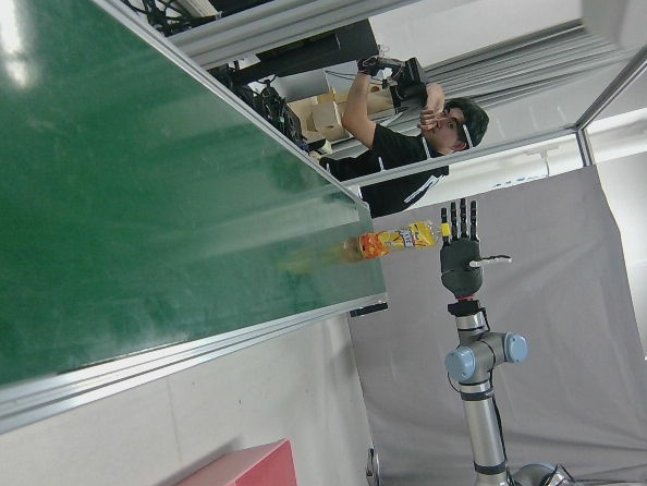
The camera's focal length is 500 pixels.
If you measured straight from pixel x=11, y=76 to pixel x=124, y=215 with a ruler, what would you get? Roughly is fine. Around 0.1 meters, point to point.
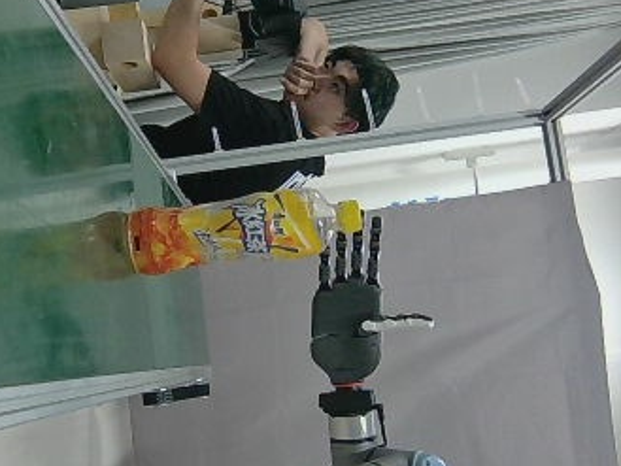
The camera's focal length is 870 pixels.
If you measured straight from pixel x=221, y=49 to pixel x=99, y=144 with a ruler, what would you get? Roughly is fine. Around 1.6 meters, point to point.
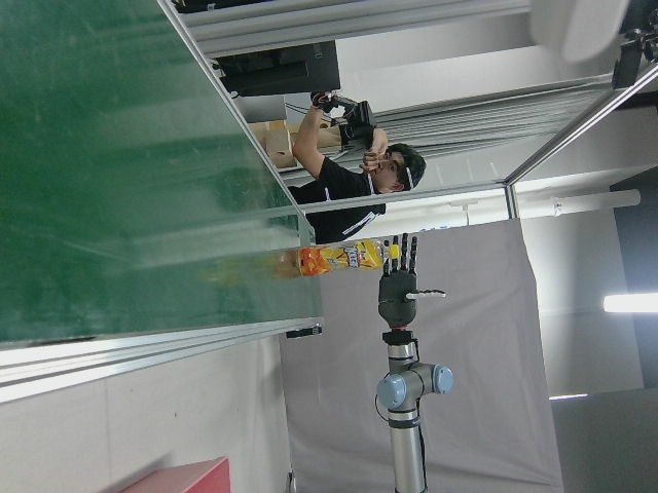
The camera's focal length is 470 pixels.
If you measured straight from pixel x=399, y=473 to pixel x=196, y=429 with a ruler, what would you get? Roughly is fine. Around 0.6 meters, point to point.
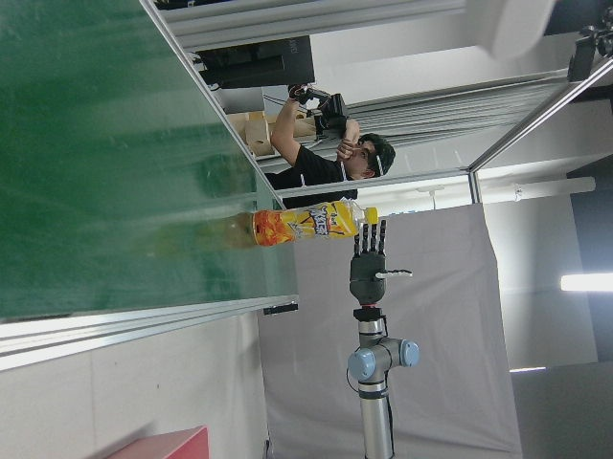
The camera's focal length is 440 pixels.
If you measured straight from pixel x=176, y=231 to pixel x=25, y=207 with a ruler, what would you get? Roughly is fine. Around 0.2 meters, point to point.
